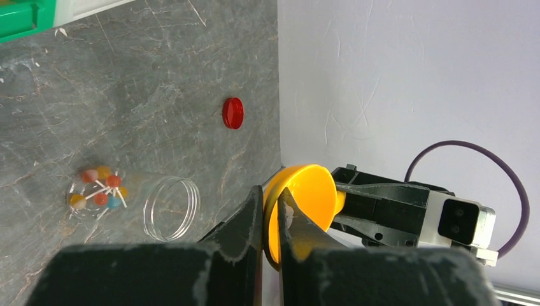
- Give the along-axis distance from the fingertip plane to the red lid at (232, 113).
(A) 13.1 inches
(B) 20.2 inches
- (A)
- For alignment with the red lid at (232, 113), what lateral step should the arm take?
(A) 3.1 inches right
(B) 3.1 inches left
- (B)
